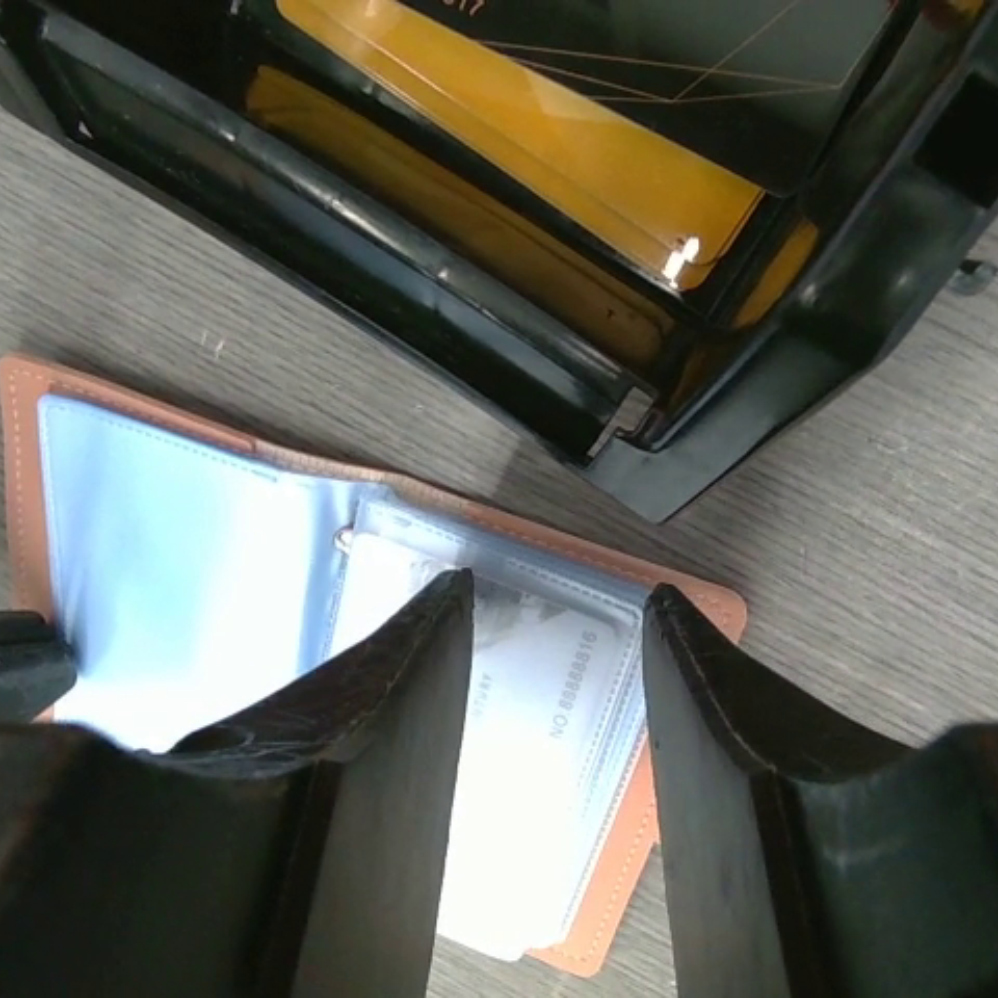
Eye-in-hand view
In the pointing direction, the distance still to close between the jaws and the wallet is 1.6 centimetres.
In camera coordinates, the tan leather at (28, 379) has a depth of 16.9 centimetres.
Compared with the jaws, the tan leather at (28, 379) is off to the left.
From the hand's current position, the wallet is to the left.
